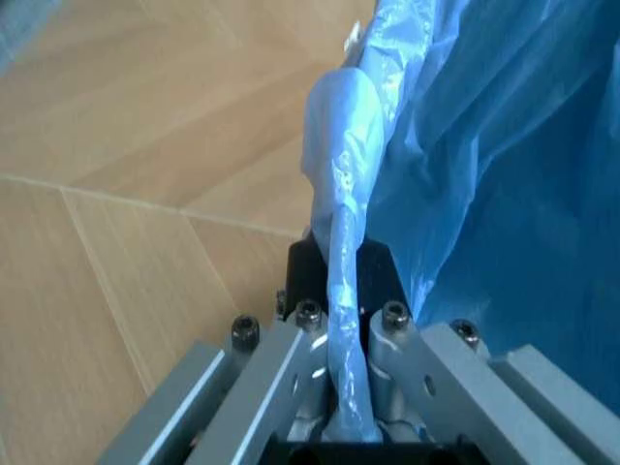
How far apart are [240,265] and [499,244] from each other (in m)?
0.372

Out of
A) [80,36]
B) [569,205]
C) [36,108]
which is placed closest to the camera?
[569,205]

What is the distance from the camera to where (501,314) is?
22.0cm

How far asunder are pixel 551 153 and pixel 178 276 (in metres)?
0.455

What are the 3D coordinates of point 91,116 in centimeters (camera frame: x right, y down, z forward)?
(-40.6, -16.4, 57.9)

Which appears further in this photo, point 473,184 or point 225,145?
point 225,145

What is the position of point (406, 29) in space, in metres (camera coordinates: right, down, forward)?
(0.043, -0.066, 0.135)

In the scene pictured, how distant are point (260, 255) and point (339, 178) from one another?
415 millimetres

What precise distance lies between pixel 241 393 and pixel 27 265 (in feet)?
1.767

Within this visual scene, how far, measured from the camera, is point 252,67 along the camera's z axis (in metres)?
0.713

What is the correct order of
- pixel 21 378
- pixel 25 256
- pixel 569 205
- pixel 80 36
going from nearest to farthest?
pixel 569 205
pixel 21 378
pixel 25 256
pixel 80 36

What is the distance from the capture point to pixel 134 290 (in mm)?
454

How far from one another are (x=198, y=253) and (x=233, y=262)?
0.057 m

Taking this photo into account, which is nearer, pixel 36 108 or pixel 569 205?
pixel 569 205

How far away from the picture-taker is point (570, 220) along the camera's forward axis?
0.599ft

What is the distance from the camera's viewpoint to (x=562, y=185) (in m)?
0.180

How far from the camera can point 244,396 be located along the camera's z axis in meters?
0.070

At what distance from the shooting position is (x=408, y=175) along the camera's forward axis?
0.201 meters

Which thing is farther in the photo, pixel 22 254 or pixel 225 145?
pixel 225 145

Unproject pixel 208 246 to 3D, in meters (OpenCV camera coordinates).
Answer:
(-0.160, 0.016, 0.502)

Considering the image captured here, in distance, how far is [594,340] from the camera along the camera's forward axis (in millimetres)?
180

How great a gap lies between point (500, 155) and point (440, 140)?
3.8cm

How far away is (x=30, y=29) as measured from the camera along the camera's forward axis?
25.81 inches
